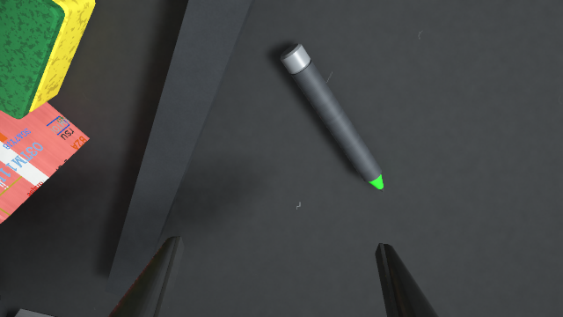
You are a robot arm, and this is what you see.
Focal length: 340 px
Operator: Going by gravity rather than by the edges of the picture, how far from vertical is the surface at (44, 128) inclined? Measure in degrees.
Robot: 0
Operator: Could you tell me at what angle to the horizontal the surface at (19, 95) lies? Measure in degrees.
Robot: 0
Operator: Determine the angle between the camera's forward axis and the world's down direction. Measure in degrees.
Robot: 35
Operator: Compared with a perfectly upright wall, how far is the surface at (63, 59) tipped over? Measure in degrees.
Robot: 0
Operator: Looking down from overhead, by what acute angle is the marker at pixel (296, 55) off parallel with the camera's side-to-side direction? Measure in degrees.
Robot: 55
